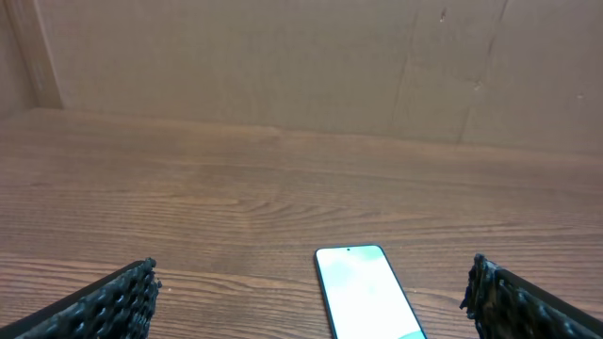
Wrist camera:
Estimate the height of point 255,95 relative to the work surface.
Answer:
2.3 in
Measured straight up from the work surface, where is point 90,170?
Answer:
0.0 in
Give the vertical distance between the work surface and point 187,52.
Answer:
5.1 in
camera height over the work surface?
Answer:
9.6 in
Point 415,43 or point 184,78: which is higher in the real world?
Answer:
point 415,43
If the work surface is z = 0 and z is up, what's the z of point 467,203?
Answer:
0.0 in
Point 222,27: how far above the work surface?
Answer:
7.0 in
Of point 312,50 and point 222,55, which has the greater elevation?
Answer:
point 312,50
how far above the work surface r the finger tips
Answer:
6.6 in
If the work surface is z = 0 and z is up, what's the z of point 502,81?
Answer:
4.9 in
